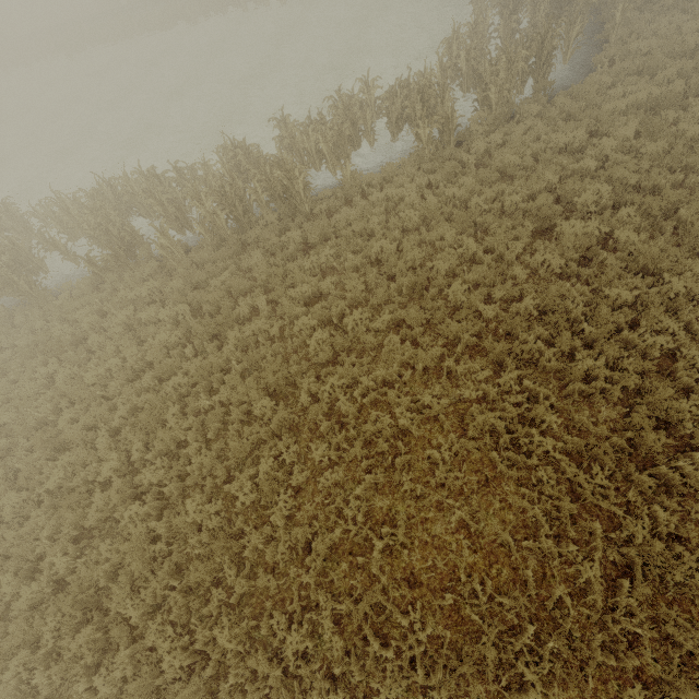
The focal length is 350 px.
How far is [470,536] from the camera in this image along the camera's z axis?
6098 mm

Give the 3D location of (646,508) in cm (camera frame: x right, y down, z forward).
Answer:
(450, 241, 531)

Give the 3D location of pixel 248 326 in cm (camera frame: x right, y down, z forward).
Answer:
(-259, -60, 897)

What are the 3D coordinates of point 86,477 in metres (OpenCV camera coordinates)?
(-6.20, 3.03, 8.25)

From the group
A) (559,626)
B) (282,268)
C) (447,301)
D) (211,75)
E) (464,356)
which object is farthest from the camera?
(211,75)

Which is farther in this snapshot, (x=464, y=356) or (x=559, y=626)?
(x=464, y=356)

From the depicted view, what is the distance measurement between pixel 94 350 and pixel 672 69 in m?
18.9

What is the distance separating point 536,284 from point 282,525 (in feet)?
25.3

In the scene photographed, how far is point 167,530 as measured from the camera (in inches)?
281

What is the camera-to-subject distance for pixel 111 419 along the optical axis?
29.0 ft

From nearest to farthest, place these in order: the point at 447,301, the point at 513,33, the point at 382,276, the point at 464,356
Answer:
the point at 464,356 < the point at 447,301 < the point at 382,276 < the point at 513,33

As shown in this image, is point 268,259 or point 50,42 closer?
point 268,259

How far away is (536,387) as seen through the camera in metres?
6.84

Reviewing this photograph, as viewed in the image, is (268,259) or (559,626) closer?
(559,626)

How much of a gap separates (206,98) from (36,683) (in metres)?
24.9

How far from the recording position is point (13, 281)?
37.1ft

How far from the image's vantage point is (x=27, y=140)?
925 inches

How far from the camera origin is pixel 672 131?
9.89 meters

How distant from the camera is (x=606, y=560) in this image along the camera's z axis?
5527mm

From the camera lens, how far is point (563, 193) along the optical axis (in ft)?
30.2

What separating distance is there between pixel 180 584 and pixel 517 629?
19.0ft

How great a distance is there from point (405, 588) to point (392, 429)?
2.75 meters

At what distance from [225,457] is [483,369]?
238 inches
